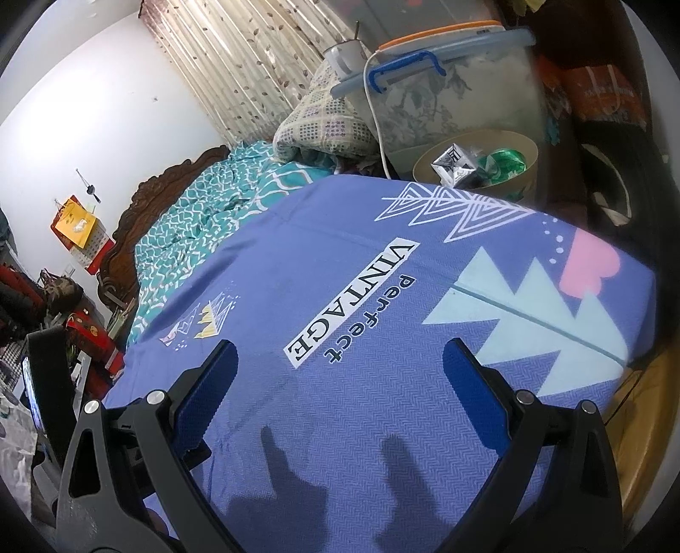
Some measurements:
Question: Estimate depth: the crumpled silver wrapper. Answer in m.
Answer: 0.29 metres

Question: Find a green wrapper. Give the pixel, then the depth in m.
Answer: x=504, y=160, 0.31 metres

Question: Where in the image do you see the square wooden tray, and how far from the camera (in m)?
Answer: This photo doesn't show any square wooden tray.

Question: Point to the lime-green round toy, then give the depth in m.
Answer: I can't spot any lime-green round toy.

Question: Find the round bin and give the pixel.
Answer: x=527, y=149

